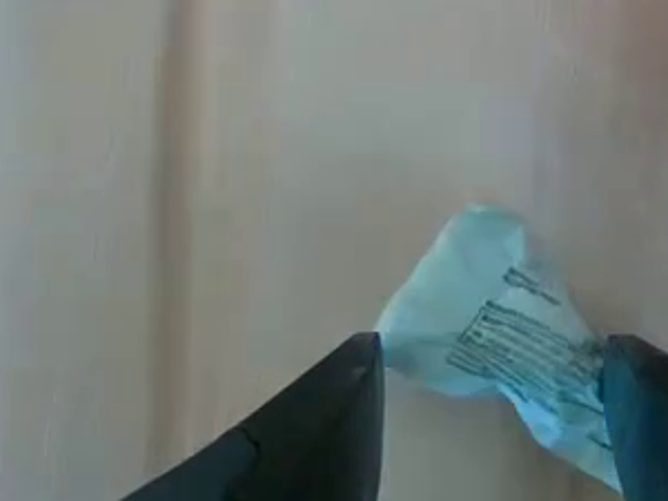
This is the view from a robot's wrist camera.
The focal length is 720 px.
Tell me the distance from the viewpoint to the surface at (250,50). Use centimeters. No need to be exact.
12 centimetres

Depth to the surface at (493,192), please. Use centimeters. No need to be exact.
12 centimetres

please estimate depth for the surface at (475,152)
Use centimeters. No need to be exact.
12 centimetres

